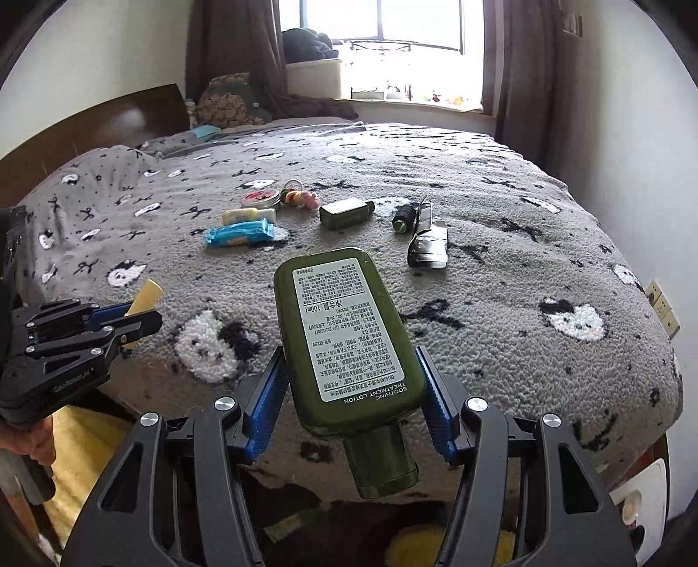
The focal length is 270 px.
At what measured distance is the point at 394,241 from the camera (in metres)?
0.34

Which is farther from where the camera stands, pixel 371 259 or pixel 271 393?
pixel 371 259

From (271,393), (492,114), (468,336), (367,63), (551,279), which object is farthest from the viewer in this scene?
(367,63)

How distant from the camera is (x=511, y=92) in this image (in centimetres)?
106.3

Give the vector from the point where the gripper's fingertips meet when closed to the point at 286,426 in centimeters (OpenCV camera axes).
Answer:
(-5.0, 7.4, 5.9)

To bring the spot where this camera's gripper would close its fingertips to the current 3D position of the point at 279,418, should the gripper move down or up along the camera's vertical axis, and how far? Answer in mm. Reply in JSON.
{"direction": "down", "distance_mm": 68}

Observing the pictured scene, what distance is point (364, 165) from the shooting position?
0.59m

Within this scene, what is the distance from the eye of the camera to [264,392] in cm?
8.8

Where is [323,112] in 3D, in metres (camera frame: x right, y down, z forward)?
(-0.161, -1.109, 1.448)

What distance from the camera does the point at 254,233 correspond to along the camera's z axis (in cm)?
34.3

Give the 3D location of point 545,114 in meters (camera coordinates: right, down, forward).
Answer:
(1.198, -1.043, 1.041)

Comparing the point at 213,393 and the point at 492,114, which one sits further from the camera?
the point at 492,114

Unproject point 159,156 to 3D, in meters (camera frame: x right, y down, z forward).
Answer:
(-0.897, -0.617, 0.927)

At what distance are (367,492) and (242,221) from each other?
0.38 meters

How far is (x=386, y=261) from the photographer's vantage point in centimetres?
30.3

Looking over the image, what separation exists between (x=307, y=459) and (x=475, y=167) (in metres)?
0.70

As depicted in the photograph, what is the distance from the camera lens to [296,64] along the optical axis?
1.31 m

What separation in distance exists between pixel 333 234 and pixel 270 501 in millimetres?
316

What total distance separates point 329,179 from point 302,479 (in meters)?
0.51

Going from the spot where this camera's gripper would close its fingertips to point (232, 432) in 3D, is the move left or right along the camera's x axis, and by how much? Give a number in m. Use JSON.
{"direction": "left", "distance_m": 0.037}

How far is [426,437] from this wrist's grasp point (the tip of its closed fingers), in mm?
98

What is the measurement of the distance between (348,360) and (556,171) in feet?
6.42

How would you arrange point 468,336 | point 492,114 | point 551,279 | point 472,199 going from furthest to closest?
point 492,114, point 472,199, point 551,279, point 468,336

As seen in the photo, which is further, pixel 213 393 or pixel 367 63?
pixel 367 63

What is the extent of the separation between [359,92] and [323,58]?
1.232ft

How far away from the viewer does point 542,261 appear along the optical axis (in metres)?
0.29

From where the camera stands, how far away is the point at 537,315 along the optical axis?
0.23 m
